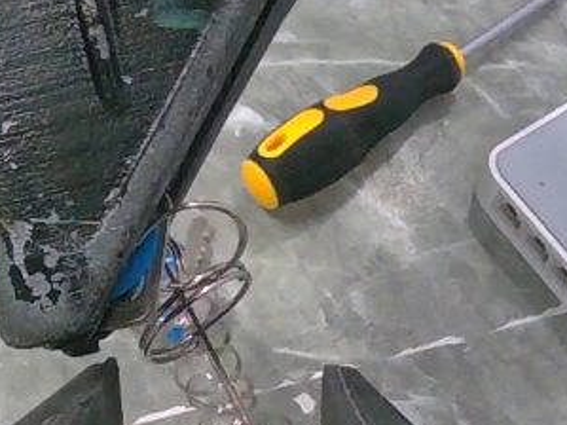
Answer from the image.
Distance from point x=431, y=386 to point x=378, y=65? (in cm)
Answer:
13.9
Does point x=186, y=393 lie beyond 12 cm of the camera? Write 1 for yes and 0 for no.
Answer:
1
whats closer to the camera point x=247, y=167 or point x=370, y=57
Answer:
point x=247, y=167
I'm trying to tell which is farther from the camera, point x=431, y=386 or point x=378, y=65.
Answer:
point x=378, y=65
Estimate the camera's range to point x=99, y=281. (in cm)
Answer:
11.4
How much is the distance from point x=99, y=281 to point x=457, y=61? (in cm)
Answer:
25.1
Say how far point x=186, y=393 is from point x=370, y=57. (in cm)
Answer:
16.3
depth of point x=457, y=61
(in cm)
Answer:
33.6
